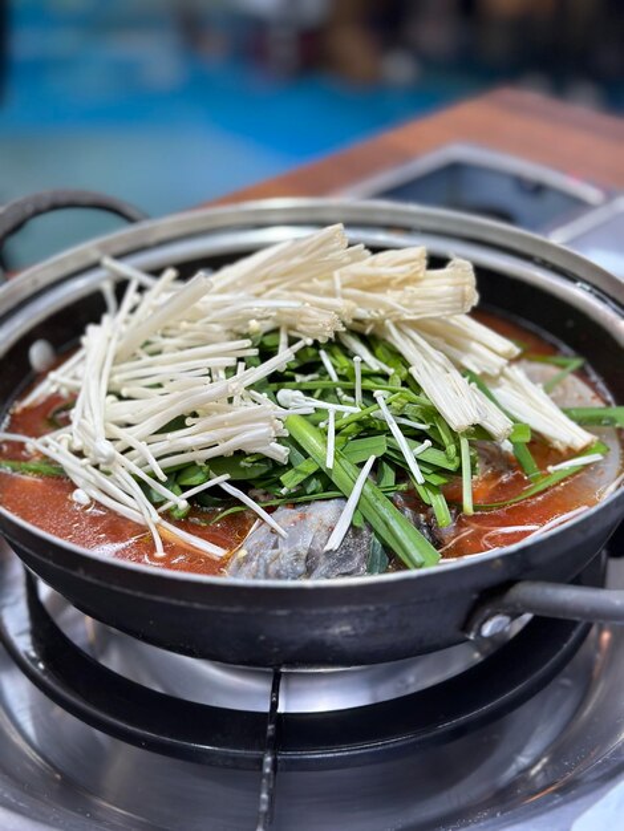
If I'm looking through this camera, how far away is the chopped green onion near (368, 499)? The distance between the camera and the chopped green onion near (368, 499) comes out to 54.6 cm.
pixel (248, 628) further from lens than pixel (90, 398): No.
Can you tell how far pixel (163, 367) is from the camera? Seen from the camera, pixel (163, 367) lies at a depth of 61.5 cm.
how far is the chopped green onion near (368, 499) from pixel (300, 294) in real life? Pixel (300, 294) and the chopped green onion near (368, 499) sit about 12.6 cm from each other.
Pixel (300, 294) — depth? Pixel (300, 294) lies at roughly 62.8 cm from the camera.
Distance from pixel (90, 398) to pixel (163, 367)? Straight-line distance, pixel (163, 367) to pixel (90, 398): 3.6 cm.
